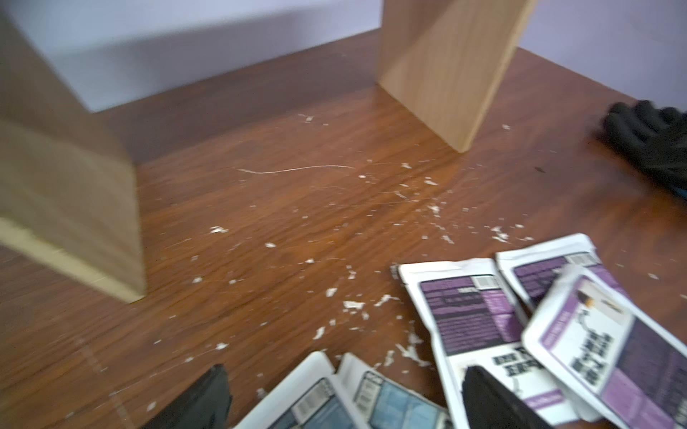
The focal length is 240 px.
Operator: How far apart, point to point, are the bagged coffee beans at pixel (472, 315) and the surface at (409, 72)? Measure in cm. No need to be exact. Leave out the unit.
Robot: 31
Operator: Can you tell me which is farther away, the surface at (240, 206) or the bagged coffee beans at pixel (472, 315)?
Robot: surface at (240, 206)
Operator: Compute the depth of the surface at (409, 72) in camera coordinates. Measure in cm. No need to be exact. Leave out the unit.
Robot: 34
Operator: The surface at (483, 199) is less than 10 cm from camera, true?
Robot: no
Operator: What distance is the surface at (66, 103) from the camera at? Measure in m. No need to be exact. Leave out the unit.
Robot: 0.22
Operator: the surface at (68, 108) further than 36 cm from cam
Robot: no
